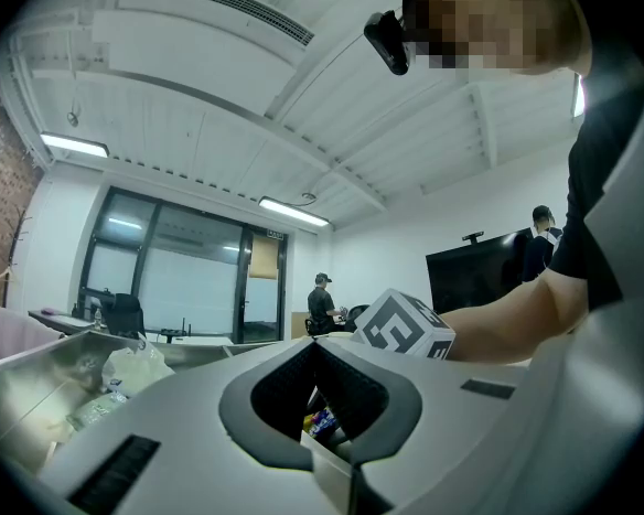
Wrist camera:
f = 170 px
- pixel x=292, y=246 z distance from camera: 12 ft
- pixel x=424, y=190 z distance from camera: 8 ft
- pixel x=289, y=182 z distance from camera: 8 ft
- pixel x=392, y=267 z distance from camera: 9 ft
- pixel x=164, y=294 z distance from camera: 6 ft
- pixel x=197, y=269 z distance from camera: 8 ft
- pixel x=422, y=115 distance to camera: 4 ft
